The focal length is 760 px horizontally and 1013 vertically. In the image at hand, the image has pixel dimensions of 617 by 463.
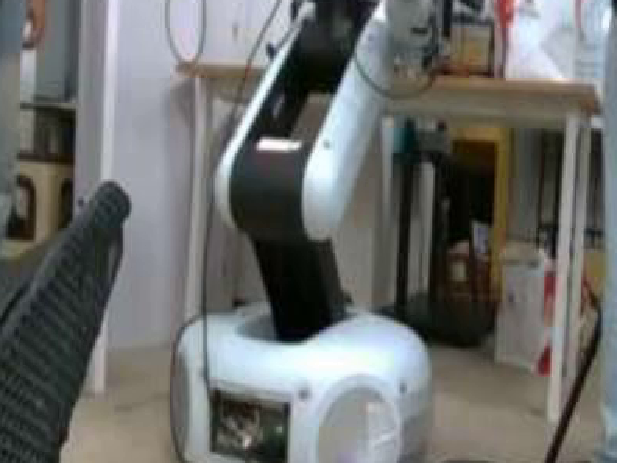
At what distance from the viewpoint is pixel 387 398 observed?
144.1 cm

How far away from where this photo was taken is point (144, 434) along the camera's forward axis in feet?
5.826

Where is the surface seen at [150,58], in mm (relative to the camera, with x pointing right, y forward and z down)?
(-455, 2302, -379)

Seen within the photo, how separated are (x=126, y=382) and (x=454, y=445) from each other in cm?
89.6

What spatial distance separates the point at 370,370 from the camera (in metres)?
1.434

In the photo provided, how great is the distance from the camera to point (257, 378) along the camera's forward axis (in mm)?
1436

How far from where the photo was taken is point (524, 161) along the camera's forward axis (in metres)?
3.528

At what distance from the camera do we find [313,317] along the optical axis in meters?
1.519

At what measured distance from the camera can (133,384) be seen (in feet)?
6.931

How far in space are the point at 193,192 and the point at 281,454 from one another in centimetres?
107.8

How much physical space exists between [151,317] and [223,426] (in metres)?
0.999

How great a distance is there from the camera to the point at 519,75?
197.3 centimetres

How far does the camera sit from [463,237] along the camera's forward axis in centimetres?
352.1

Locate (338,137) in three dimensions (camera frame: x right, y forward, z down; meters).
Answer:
(0.060, 1.426, -0.130)

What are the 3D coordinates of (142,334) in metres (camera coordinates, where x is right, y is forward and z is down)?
(-0.502, 2.412, 0.239)
